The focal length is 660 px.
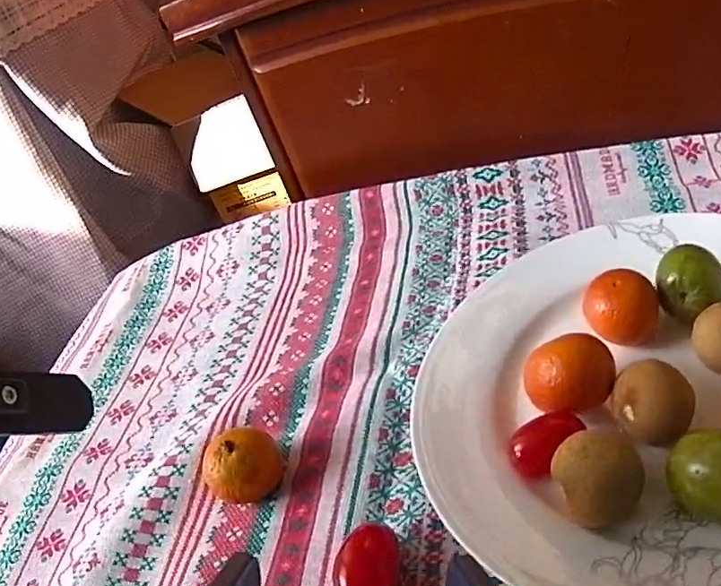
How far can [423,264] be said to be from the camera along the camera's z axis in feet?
1.128

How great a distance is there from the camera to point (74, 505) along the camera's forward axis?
0.281 m

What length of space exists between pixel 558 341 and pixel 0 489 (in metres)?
0.285

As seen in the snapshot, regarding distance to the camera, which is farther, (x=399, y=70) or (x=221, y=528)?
(x=399, y=70)

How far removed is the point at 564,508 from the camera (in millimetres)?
192

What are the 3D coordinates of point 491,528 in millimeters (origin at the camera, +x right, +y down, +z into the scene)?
(40, 70, 190)

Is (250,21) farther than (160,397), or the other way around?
(250,21)

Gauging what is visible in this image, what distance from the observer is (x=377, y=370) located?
0.289m

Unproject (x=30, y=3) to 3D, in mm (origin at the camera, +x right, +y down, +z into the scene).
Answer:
(-284, -270, 502)

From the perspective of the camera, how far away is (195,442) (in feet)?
0.927

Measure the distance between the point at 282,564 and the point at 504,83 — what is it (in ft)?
0.933

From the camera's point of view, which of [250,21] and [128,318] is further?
[128,318]

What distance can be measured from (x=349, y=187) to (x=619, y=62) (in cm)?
18.7

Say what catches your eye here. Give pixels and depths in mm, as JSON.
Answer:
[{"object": "red tomato", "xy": [365, 564], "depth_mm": 192}, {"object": "big white plate", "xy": [474, 383], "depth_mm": 248}]

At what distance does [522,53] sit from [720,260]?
6.46 inches

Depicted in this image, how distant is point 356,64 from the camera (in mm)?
382

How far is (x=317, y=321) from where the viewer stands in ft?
1.115

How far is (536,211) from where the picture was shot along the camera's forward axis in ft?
1.140
